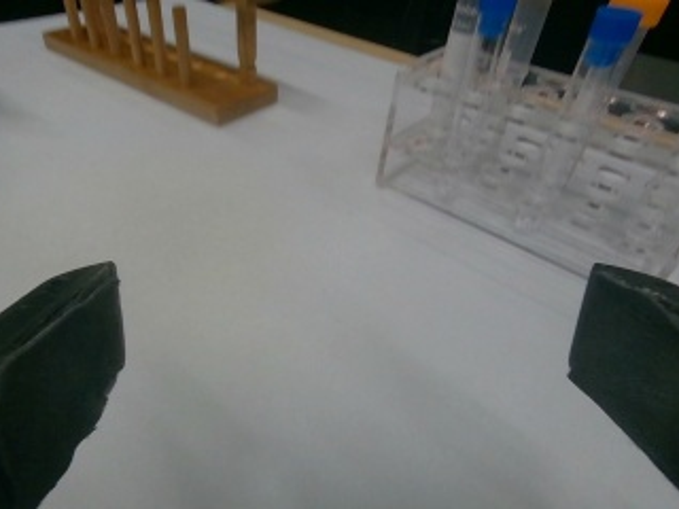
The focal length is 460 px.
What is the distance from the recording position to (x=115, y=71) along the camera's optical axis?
37.2cm

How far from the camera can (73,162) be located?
277 mm

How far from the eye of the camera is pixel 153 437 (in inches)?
6.07

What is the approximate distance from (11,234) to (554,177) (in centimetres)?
27.9

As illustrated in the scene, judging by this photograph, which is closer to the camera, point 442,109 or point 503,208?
point 442,109

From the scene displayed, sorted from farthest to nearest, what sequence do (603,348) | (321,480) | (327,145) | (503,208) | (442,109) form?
(327,145), (503,208), (442,109), (321,480), (603,348)

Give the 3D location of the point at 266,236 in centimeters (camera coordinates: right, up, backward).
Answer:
(-4.0, 1.0, -24.5)

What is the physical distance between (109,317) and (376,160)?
10.40 inches

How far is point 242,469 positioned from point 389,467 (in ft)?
0.162

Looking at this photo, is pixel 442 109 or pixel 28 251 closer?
pixel 28 251

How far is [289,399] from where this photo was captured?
0.173m

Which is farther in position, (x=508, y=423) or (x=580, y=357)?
(x=508, y=423)

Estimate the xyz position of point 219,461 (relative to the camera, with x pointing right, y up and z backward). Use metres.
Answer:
(-0.040, -0.069, -0.151)

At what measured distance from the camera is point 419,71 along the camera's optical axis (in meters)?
0.256

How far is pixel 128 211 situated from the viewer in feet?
0.811

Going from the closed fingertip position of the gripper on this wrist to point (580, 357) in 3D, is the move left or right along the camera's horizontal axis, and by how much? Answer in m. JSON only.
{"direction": "right", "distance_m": 0.046}

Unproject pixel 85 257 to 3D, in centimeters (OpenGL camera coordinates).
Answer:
(-12.4, -0.2, -21.6)

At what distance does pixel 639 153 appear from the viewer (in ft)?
0.675

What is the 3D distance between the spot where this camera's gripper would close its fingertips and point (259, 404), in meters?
0.080

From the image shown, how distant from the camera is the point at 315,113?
14.46 inches

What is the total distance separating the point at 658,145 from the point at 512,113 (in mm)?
61

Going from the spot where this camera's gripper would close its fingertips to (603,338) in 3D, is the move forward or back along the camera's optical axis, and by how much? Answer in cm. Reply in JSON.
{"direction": "back", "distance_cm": 2.8}

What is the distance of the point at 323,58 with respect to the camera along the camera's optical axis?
47.0 cm

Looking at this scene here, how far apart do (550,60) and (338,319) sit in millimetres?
2204

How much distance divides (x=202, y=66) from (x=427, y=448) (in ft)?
1.144

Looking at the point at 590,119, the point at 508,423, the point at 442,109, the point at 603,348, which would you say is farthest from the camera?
the point at 442,109

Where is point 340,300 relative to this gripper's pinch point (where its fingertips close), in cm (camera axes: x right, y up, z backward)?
(0.1, -1.5, -10.3)
